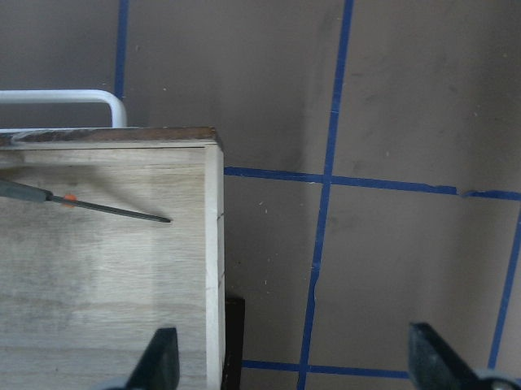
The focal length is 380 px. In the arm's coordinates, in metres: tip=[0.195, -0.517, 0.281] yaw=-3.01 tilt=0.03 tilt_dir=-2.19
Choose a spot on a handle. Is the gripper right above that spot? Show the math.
Handle: at (45, 95)
Going straight down, the gripper lands at: (269, 226)
Offset right in the image ≈ -0.170 m
Offset up in the image ≈ 0.128 m
Image right, in the arm's axes = (cos(yaw), sin(yaw)) = (cos(-3.01), sin(-3.01)) = (-0.991, -0.131)
Image up, in the arm's axes = (-sin(yaw), cos(yaw)) = (0.131, -0.991)
Move = offset right × image right + offset up × image up = -0.170 × (-0.991, -0.131) + 0.128 × (0.131, -0.991) = (0.185, -0.105) m
Goal = tip + move = (0.195, -0.517) + (0.185, -0.105) = (0.380, -0.622) m
Length of the move = √(0.185² + (-0.105)²) = 0.213 m
Lined up (within 0.02 m)? 0.213 ≥ 0.02, so no
